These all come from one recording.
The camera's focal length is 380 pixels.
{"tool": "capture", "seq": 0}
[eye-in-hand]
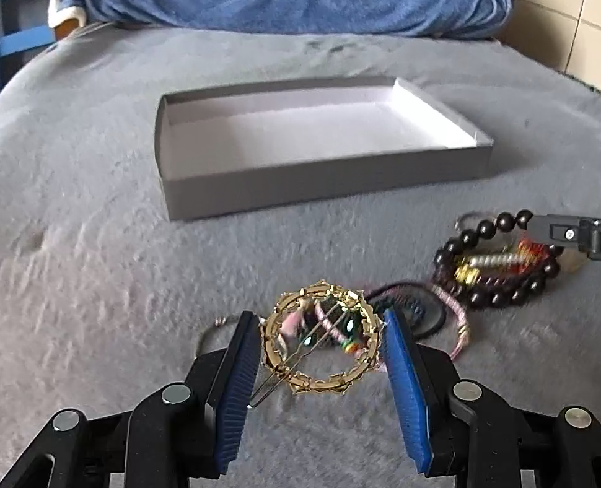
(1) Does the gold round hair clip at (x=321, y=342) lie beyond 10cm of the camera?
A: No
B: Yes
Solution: B
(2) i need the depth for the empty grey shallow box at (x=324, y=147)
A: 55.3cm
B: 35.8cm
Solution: B
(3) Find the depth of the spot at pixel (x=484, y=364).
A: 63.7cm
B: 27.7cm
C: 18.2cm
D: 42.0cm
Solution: C
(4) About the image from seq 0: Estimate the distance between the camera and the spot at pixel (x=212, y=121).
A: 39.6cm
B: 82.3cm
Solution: A
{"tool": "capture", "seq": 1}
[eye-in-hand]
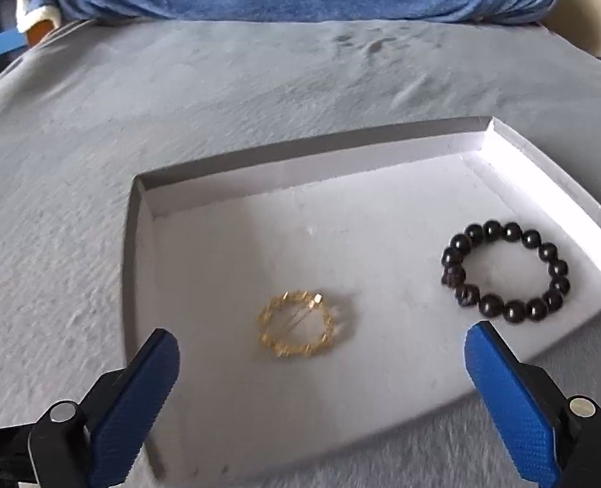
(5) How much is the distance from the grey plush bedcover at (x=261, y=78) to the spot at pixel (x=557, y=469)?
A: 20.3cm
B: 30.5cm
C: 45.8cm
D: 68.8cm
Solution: C
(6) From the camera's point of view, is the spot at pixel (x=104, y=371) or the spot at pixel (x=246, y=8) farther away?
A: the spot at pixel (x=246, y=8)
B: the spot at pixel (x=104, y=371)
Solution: A
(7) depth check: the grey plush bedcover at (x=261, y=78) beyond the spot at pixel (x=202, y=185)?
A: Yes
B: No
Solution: A
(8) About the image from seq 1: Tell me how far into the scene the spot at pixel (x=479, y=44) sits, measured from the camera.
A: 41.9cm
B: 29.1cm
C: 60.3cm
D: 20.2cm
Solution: C
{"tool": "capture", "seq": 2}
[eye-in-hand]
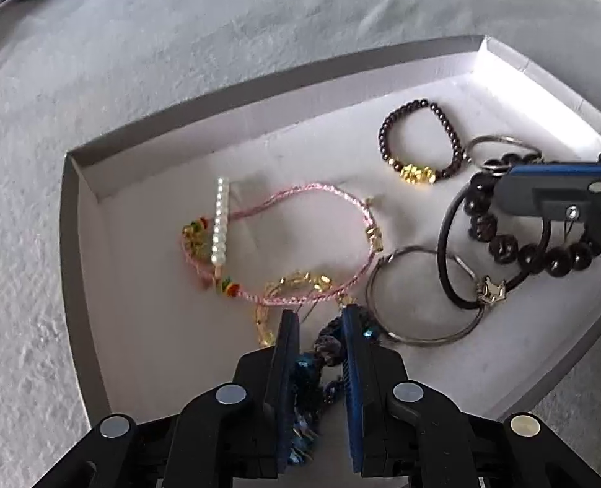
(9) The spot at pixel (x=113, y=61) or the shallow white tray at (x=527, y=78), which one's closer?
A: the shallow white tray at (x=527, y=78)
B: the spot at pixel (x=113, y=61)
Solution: A
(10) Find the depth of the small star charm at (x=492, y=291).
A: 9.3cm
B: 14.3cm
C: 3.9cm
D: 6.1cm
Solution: B
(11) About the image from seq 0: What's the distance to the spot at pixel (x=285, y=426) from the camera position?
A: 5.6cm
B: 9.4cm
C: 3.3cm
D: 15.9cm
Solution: D
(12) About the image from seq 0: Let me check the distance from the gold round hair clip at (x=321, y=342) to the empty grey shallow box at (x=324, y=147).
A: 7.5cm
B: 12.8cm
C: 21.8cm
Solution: C
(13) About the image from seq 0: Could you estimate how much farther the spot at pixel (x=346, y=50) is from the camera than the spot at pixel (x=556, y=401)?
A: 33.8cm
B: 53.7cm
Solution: B
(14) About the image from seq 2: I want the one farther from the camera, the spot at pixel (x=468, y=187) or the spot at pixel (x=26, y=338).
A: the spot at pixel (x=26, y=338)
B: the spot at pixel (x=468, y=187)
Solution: B
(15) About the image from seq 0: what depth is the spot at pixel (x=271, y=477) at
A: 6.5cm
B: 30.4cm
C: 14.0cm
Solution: C
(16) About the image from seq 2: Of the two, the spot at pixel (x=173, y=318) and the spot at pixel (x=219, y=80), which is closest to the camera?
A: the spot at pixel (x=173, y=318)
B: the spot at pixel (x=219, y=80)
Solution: A
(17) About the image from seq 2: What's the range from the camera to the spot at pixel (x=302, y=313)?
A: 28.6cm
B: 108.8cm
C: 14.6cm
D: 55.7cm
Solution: C
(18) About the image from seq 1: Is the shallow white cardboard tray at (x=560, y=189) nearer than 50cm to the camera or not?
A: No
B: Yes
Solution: B
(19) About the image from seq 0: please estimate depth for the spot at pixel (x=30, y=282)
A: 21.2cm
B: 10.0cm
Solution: A
